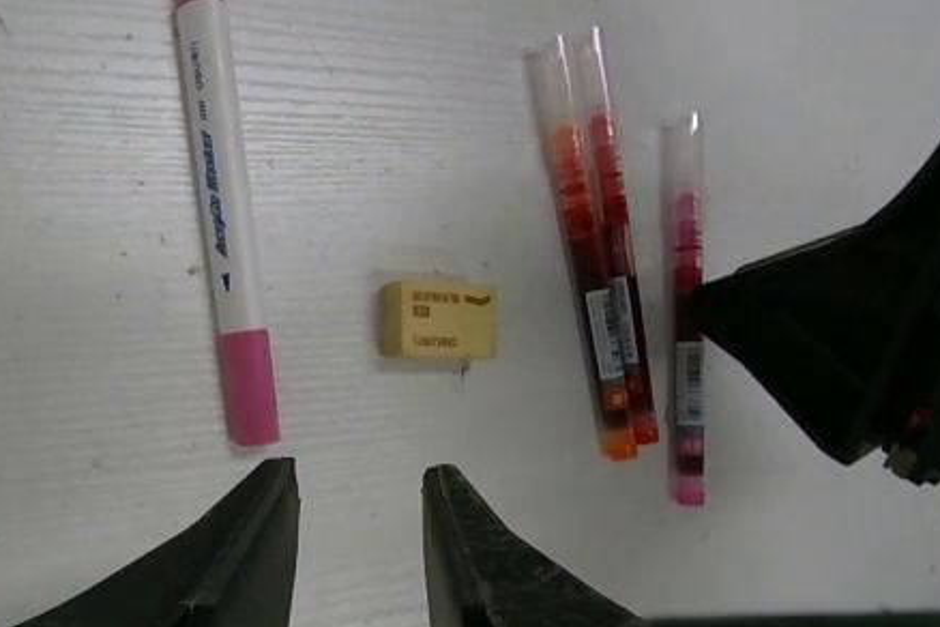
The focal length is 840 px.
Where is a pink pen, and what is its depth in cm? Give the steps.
Position in the image: (681, 144)
Endpoints: (680, 119), (693, 505)
Apparent size = √((693 - 680)² + (505 - 119)²) = 386 px
Physical size ≈ 14.0 cm
Distance from the camera = focal length × physical size / apparent size = 840 × 14.0 / 386 = 30.5 cm
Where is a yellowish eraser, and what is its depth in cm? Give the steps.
Position in the image: (430, 321)
Endpoints: (380, 321), (496, 321)
Apparent size = 496 - 380 = 116 px
Physical size ≈ 3.4 cm
Distance from the camera = focal length × physical size / apparent size = 840 × 3.4 / 116 = 24.6 cm
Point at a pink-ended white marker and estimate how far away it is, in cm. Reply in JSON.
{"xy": [200, 9], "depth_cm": 21.4}
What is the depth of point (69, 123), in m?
0.206
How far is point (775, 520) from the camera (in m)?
0.326
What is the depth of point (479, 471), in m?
0.261
